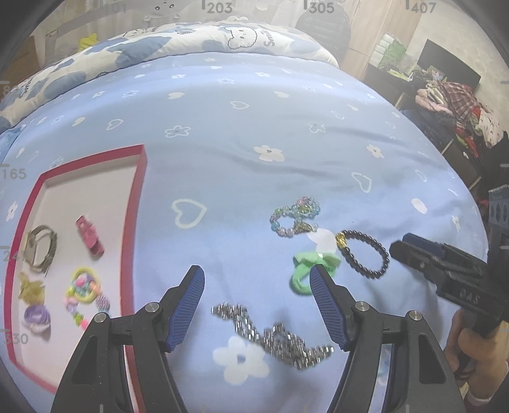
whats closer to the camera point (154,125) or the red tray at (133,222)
red tray at (133,222)
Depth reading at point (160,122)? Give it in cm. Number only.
27.3
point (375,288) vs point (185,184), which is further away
point (185,184)
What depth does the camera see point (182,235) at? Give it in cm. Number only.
17.9
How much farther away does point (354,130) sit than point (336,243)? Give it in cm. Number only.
17.0
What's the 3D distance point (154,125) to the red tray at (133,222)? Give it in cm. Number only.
19.5
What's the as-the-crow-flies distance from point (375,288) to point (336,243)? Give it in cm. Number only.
6.8
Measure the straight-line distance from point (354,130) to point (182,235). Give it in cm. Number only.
40.5
